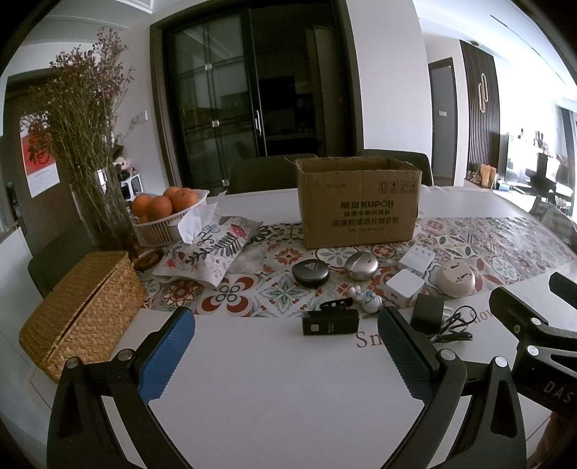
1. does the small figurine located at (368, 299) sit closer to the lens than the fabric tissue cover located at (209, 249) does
yes
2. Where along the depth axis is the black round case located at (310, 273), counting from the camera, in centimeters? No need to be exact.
33
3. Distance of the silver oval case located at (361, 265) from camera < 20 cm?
no
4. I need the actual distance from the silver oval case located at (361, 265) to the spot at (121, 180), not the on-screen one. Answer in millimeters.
1894
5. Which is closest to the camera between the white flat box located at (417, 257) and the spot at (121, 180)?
white flat box located at (417, 257)
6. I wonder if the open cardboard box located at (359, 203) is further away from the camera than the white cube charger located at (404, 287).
yes
